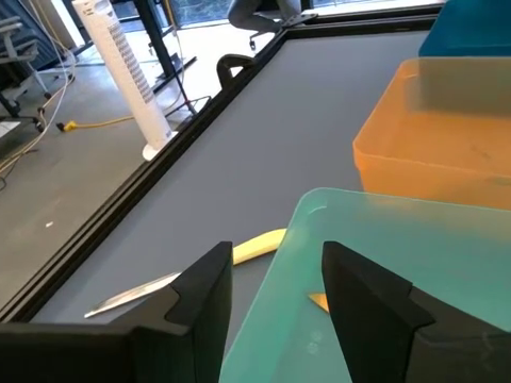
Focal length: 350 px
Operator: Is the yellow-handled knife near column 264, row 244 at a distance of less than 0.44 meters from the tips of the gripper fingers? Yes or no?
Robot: Yes
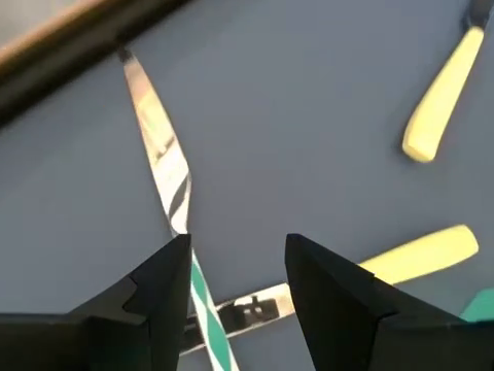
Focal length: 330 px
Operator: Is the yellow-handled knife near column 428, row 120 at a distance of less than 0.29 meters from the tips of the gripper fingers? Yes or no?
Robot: Yes
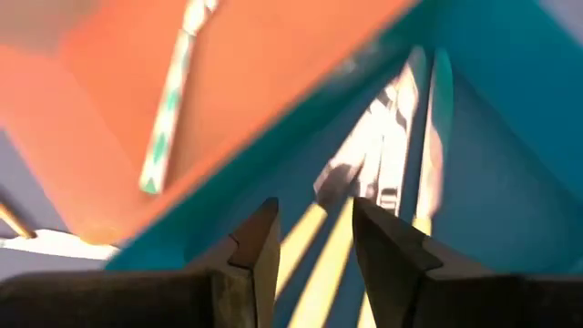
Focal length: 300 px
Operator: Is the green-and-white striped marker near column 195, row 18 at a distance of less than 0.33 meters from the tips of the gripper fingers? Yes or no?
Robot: Yes
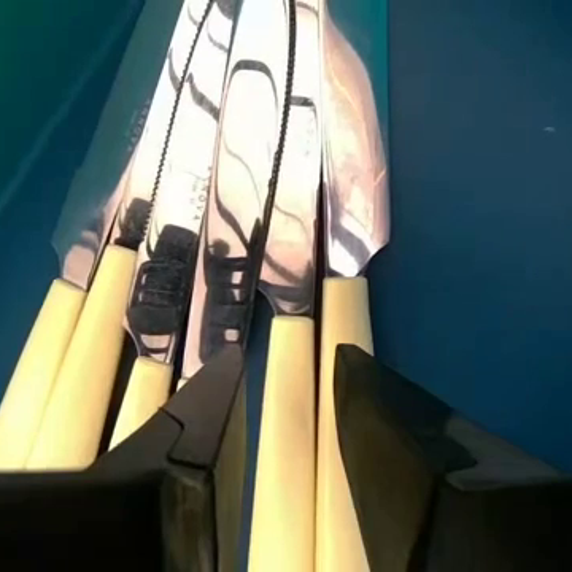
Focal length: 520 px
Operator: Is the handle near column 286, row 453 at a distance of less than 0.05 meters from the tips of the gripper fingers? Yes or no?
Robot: Yes
